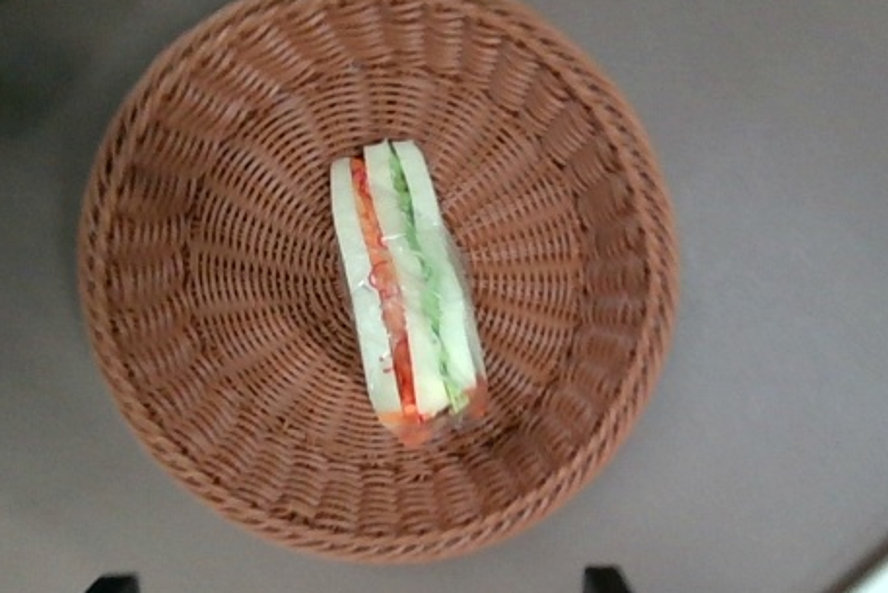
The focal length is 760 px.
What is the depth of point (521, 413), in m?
0.431
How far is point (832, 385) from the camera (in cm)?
44.5
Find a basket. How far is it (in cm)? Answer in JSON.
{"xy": [210, 277], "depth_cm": 41.6}
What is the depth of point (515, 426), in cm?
43.0
